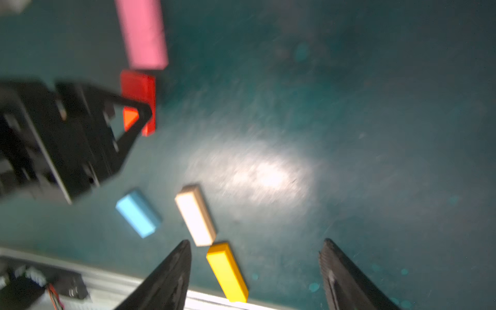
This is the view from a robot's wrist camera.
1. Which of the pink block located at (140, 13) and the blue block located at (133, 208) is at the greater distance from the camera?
the blue block
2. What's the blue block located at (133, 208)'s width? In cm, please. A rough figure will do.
4 centimetres
